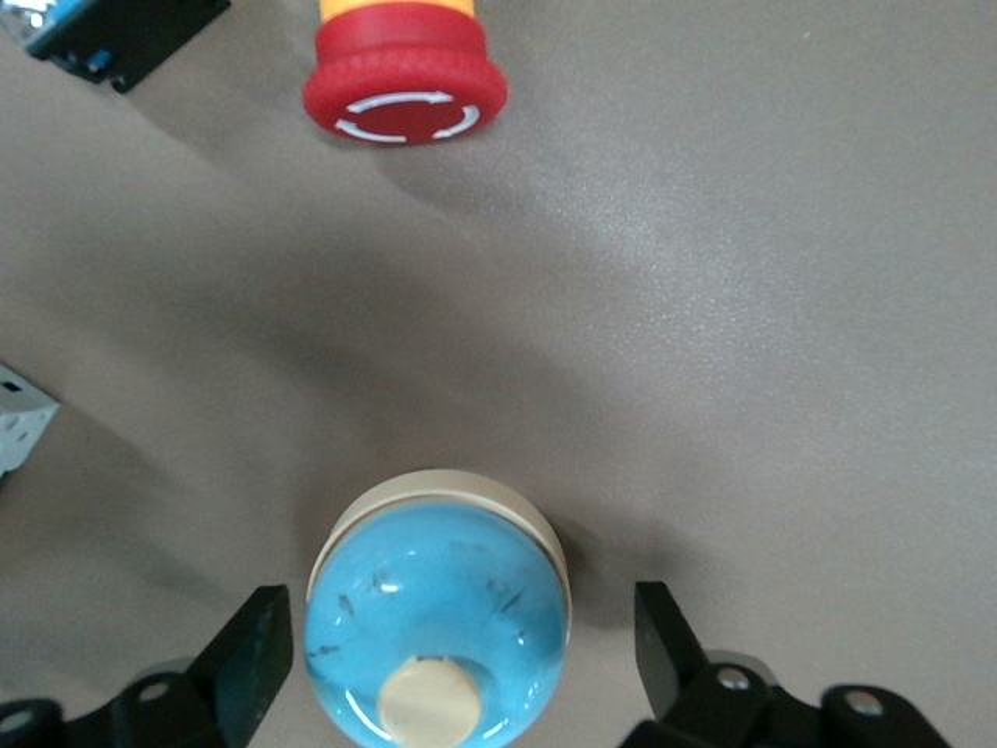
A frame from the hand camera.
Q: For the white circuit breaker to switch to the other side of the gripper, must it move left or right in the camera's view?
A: right
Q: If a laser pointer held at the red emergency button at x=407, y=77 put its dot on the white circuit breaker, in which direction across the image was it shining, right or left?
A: left
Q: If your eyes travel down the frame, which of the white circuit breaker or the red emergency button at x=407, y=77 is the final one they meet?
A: the white circuit breaker
